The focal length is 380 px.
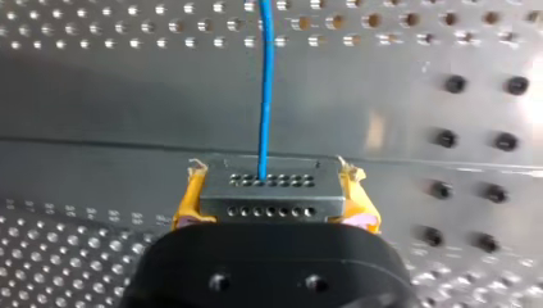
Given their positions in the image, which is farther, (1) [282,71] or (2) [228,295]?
(1) [282,71]

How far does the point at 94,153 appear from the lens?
0.944ft

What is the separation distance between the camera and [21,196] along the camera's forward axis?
31.7cm

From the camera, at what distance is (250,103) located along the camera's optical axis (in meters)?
0.248

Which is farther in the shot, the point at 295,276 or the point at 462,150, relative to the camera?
the point at 462,150

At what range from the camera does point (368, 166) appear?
0.776ft

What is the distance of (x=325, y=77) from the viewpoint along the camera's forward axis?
232mm

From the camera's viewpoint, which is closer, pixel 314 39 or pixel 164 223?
pixel 314 39

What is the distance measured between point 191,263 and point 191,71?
0.651 feet

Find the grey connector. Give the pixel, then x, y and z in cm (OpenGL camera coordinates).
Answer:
(273, 189), at (0.0, -0.7, -11.4)

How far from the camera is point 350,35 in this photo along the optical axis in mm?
223

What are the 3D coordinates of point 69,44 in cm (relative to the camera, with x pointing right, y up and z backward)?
(-14.3, 8.4, -27.2)

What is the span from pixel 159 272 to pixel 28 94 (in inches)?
11.01

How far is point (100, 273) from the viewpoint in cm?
31.3

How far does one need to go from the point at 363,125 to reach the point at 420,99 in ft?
0.114

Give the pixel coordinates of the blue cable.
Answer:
[265, 84]

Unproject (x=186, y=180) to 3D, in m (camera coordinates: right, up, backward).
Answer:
(-0.062, -0.011, -0.273)

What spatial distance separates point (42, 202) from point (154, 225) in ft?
0.329

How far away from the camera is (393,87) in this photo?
223 millimetres
